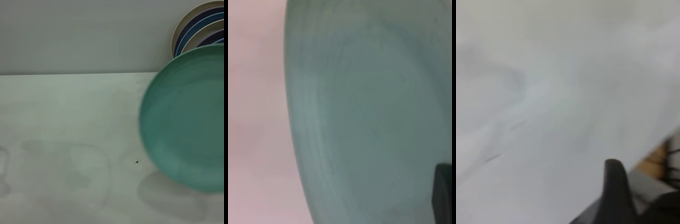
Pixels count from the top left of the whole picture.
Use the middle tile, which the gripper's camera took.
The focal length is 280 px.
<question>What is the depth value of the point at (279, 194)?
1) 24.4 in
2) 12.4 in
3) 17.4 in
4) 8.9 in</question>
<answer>2)</answer>
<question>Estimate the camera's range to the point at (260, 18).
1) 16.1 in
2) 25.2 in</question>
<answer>1)</answer>
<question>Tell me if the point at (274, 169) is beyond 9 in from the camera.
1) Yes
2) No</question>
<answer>1)</answer>
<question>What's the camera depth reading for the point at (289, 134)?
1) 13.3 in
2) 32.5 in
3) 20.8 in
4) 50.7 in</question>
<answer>1)</answer>
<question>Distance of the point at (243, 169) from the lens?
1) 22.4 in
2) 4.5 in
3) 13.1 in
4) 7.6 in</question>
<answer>3)</answer>
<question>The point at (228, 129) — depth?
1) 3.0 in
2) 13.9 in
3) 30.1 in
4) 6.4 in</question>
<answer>2)</answer>
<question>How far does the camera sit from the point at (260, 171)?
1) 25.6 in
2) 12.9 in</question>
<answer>2)</answer>
